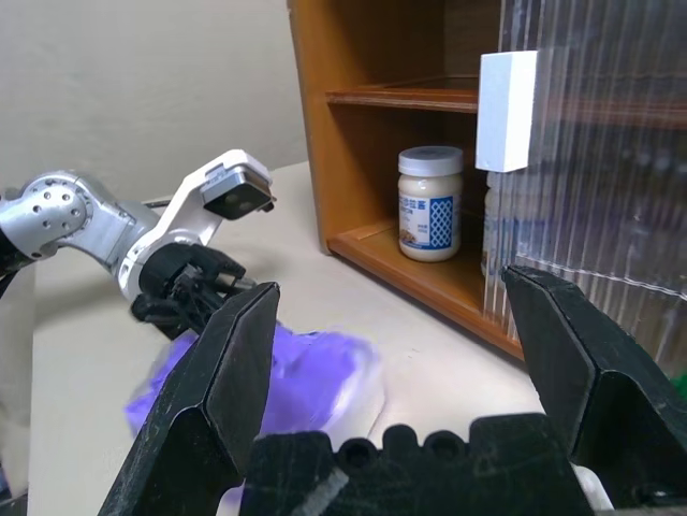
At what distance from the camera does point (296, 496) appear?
0.057 m.
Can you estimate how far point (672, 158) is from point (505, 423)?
0.176 m.
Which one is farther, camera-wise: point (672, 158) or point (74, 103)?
Point (74, 103).
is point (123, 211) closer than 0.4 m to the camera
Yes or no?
Yes.
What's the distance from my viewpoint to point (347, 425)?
0.186 m.
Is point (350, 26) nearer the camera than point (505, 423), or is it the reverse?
Point (505, 423).
